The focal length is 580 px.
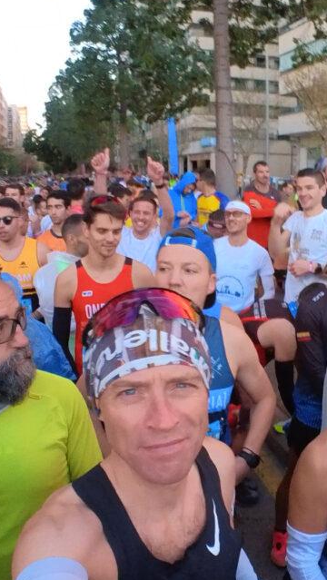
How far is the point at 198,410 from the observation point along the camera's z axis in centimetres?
149

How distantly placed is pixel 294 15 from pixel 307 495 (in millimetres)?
12299

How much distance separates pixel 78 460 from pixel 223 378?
3.08 feet

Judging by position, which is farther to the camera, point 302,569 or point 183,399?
point 302,569

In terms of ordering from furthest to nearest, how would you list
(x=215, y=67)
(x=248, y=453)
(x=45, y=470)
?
(x=215, y=67)
(x=248, y=453)
(x=45, y=470)

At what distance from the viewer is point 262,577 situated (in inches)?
129

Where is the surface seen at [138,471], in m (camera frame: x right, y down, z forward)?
(-0.06, 0.46, 1.45)

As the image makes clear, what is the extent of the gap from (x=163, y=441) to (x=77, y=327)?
2773 millimetres

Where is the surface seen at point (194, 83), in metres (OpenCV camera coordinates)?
(0.69, -4.61, 12.86)

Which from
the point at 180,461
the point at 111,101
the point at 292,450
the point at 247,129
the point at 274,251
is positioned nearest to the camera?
the point at 180,461

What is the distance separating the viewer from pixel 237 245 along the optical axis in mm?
5100

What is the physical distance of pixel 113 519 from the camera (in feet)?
4.73

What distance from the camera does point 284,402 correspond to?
4008mm

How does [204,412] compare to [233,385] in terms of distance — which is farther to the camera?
[233,385]

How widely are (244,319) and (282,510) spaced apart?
1618 millimetres

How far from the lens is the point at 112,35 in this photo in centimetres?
1225

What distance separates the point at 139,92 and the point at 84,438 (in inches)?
501

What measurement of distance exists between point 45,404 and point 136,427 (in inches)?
30.7

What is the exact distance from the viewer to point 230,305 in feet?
16.1

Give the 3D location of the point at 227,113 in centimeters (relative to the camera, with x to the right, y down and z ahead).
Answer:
(130, -357, 1173)

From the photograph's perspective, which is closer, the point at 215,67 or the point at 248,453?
the point at 248,453

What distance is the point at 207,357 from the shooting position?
1631 mm

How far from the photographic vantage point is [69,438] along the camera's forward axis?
7.11ft
